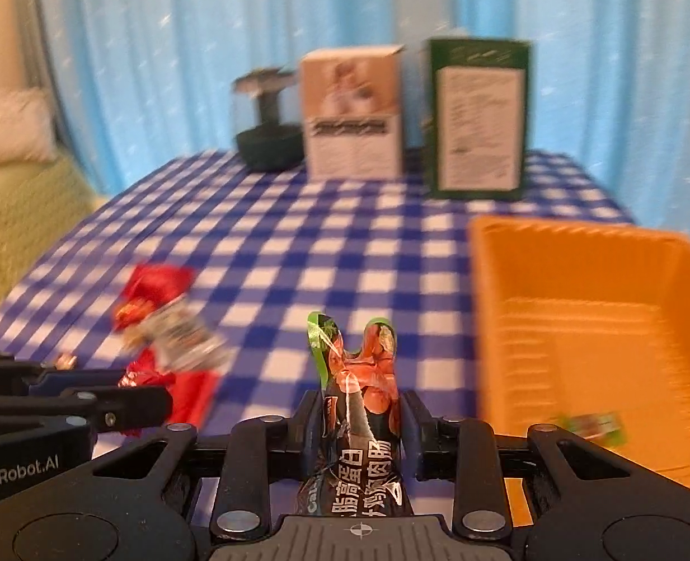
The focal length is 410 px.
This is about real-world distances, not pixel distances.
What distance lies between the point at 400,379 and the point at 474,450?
208 millimetres

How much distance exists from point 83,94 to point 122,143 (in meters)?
0.256

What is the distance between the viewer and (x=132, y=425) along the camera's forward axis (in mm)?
142

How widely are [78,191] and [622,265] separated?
1.449 metres

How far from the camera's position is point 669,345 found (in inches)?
10.58

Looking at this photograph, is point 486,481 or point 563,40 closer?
point 486,481

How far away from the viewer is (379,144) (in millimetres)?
567

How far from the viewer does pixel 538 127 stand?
693mm

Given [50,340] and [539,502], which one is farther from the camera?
[50,340]

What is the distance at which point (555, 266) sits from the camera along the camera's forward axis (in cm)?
32.2

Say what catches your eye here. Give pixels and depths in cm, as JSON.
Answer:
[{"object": "orange plastic bin", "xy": [636, 271], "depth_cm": 30.5}, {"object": "dark plastic sausage packet", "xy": [359, 405], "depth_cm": 12.9}]

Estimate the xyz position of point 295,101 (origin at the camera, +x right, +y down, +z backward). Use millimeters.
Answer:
(-81, -290, -633)

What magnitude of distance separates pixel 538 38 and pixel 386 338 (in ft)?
2.322

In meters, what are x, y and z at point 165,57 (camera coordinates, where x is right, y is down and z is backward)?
(-0.483, -0.602, -0.940)

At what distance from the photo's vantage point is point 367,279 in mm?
383

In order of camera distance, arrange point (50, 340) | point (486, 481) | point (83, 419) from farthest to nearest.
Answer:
point (50, 340), point (83, 419), point (486, 481)

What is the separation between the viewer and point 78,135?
124.4 cm

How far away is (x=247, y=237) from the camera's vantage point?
0.468 meters
